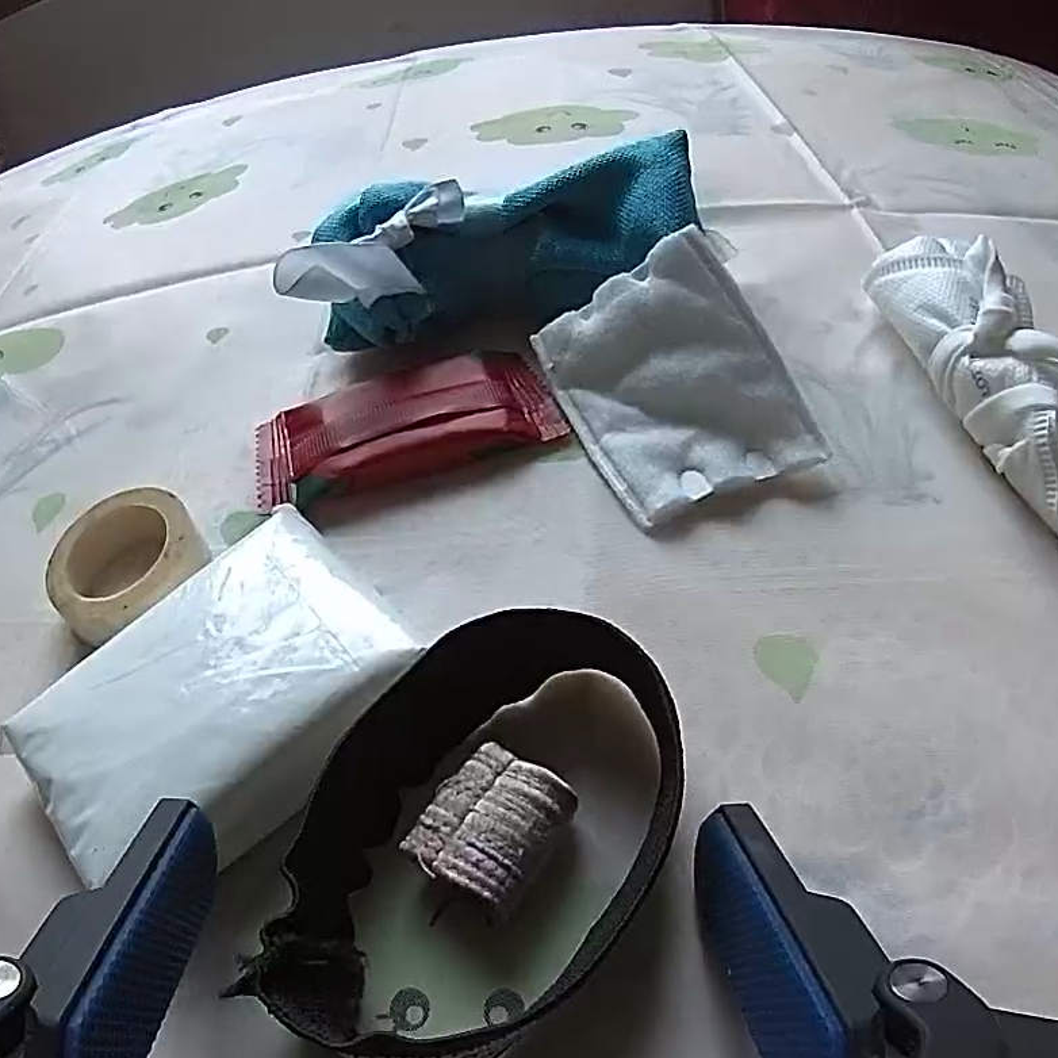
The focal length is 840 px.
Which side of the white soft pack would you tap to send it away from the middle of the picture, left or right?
right

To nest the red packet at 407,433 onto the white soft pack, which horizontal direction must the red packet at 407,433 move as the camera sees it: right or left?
left

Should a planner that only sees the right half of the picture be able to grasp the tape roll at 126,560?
no

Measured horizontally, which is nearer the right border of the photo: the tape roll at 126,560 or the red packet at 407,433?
the red packet

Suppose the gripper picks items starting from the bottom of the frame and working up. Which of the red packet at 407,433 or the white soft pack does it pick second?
the red packet

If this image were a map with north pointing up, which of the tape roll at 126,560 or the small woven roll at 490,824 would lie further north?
the tape roll

